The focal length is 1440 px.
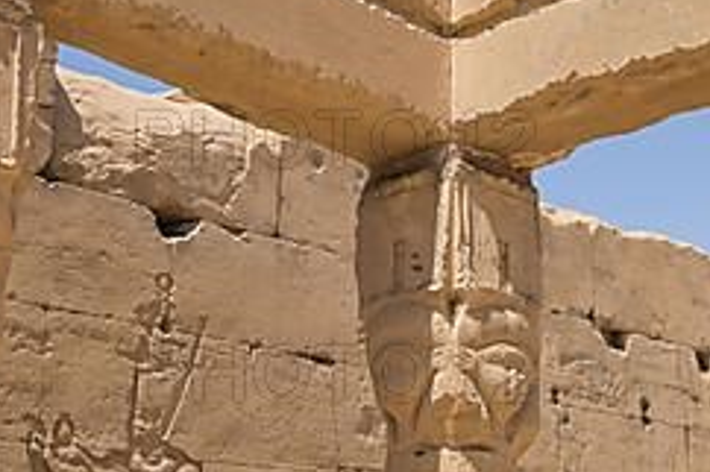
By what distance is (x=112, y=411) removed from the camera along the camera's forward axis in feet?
24.9

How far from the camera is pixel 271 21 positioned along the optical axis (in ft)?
17.4

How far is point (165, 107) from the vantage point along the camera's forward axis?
8.25 m

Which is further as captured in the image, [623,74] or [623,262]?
[623,262]

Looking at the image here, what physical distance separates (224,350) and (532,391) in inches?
103

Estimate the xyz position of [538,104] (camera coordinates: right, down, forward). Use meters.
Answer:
(0.74, -0.53, 5.73)

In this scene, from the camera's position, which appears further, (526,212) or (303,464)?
(303,464)

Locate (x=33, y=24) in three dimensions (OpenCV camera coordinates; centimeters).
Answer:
(-102, -67, 463)

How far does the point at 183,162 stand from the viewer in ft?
26.6

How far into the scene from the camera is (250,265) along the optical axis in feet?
27.2

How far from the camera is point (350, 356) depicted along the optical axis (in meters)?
8.71

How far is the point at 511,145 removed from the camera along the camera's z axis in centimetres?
607

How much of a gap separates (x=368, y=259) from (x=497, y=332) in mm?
688

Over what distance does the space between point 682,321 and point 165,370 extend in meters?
4.59

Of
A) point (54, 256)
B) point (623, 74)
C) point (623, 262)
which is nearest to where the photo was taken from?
point (623, 74)

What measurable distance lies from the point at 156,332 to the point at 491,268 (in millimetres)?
2562

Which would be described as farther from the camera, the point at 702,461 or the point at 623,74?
the point at 702,461

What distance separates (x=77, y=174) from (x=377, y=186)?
2.11m

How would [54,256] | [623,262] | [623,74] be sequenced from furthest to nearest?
[623,262]
[54,256]
[623,74]

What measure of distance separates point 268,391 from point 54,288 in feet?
4.78

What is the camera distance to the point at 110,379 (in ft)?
25.0

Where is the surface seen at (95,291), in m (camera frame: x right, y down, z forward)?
(-1.36, 0.29, 7.61)

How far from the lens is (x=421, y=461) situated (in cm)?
583
